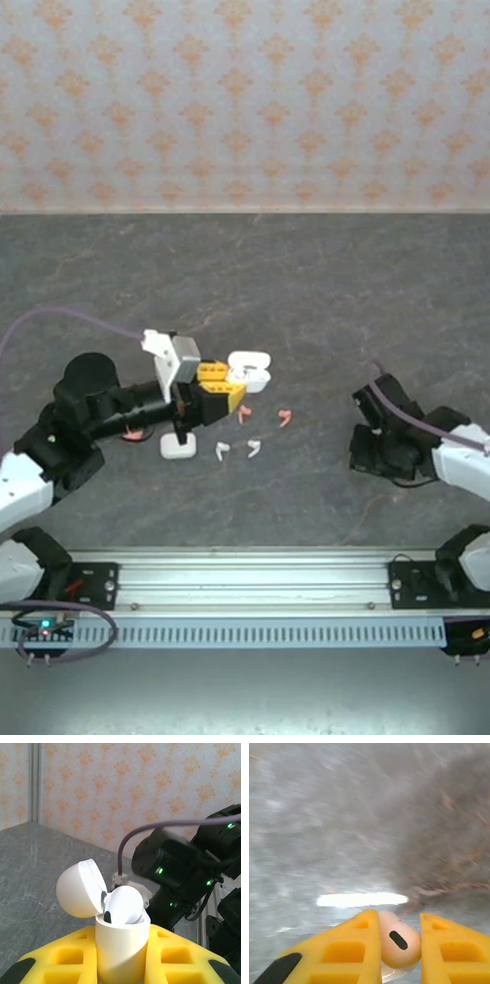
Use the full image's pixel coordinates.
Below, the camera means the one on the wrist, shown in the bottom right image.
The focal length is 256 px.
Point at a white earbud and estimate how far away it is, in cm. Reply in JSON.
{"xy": [400, 943], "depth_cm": 8.1}
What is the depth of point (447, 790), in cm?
10.3
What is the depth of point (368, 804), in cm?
11.2
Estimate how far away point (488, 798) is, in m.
0.100
